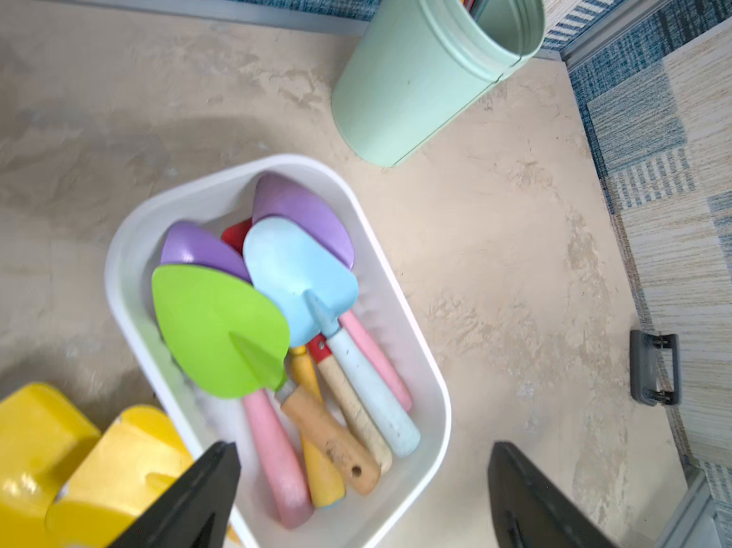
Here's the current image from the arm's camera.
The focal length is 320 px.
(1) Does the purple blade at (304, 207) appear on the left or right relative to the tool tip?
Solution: left
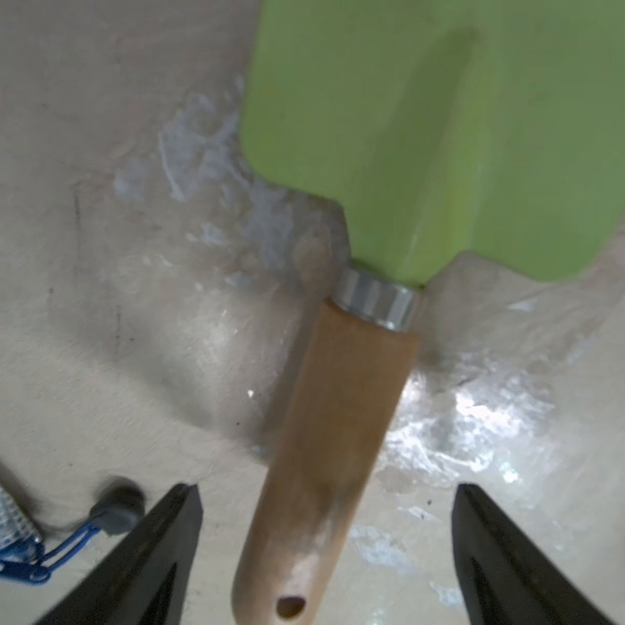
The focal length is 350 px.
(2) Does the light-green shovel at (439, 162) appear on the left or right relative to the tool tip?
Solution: right
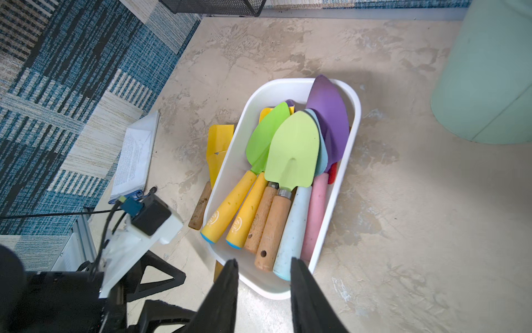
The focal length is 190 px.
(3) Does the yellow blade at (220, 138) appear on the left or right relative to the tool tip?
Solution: left
